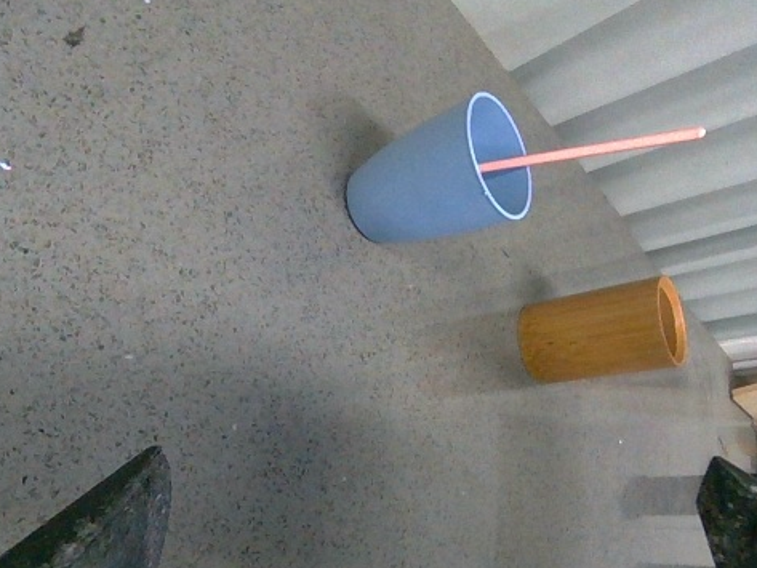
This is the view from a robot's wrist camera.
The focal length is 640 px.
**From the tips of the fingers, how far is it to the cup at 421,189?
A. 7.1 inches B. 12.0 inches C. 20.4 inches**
B. 12.0 inches

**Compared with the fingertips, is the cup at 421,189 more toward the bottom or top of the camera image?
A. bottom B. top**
B. top

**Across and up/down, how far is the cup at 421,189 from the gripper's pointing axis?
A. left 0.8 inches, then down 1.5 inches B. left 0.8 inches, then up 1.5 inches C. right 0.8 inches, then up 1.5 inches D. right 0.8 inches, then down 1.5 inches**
D. right 0.8 inches, then down 1.5 inches

